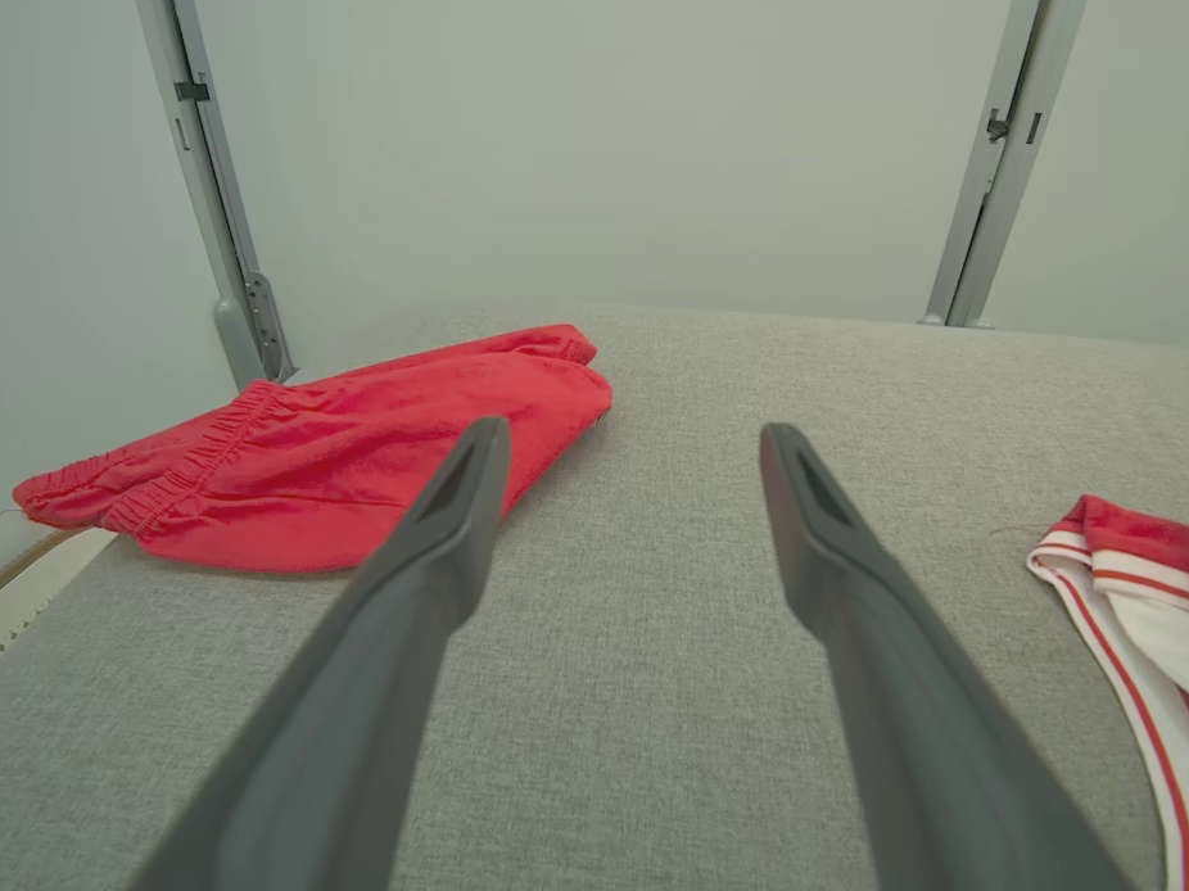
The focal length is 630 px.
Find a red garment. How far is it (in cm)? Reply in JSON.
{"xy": [270, 488], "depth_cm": 28.6}
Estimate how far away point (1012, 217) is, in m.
0.775
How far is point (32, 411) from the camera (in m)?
0.553
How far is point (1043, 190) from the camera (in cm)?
75.4
